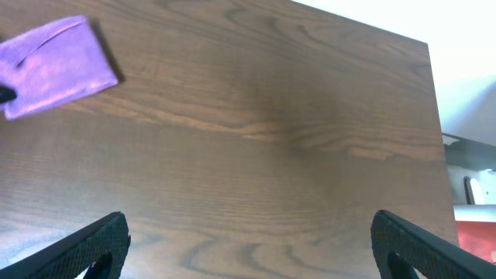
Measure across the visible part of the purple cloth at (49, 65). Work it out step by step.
Actual span ~ 12.8 cm
Opposite edges: (37, 28), (63, 103)
Span in the image = sqrt((63 - 37)**2 + (103 - 28)**2) = 79 px
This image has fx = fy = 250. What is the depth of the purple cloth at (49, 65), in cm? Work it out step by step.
Distance from the camera = focal length * actual span / span in the image = 250 * 12.8 / 79 = 40.5 cm
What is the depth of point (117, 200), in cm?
38.1
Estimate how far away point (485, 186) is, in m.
1.67
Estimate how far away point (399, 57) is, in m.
0.64
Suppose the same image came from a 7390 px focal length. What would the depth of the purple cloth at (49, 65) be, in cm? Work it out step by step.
Distance from the camera = focal length * actual span / span in the image = 7390 * 12.8 / 79 = 1197.4 cm
